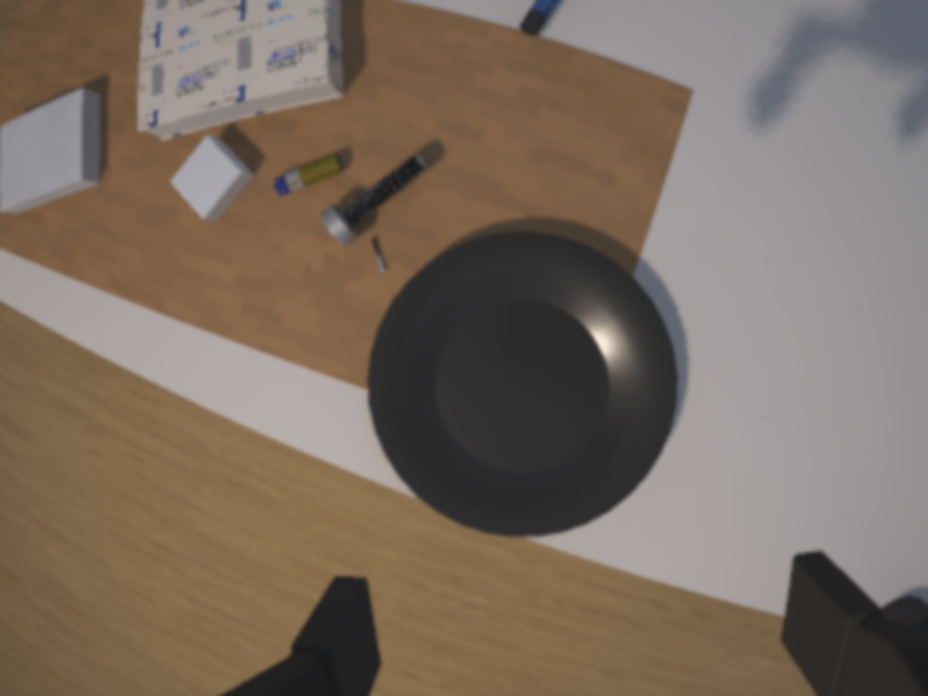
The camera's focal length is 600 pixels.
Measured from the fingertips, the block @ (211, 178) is 0.393 m away.
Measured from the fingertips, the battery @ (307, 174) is 0.358 m away.
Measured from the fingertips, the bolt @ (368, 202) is 0.323 m away.
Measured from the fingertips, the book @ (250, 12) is 0.433 m away.
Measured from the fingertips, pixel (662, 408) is 0.289 m away.
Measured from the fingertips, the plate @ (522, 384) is 0.290 m away.
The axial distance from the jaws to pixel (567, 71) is 0.295 m.
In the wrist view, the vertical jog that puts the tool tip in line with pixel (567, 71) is 0.225 m up.
